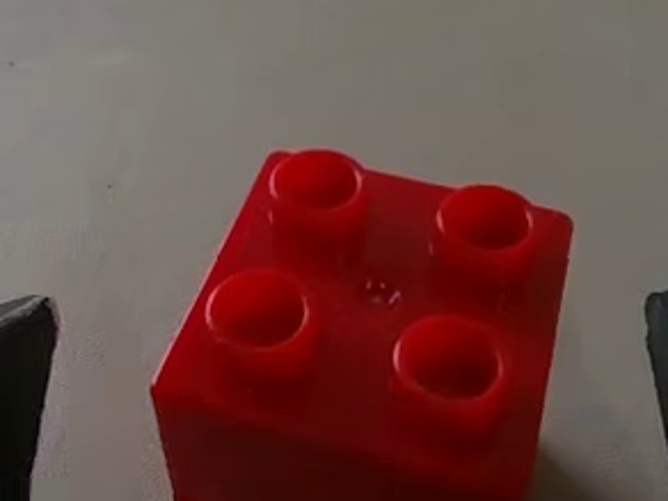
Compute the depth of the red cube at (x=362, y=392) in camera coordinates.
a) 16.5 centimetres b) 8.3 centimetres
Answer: b
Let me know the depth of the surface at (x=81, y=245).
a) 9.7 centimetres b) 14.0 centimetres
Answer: b
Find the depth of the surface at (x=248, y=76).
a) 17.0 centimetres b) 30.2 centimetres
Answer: a
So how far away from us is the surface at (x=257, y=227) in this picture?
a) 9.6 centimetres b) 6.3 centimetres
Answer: a
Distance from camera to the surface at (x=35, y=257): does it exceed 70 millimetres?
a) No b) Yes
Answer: b
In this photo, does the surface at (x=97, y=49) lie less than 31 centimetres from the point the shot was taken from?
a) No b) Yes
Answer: b
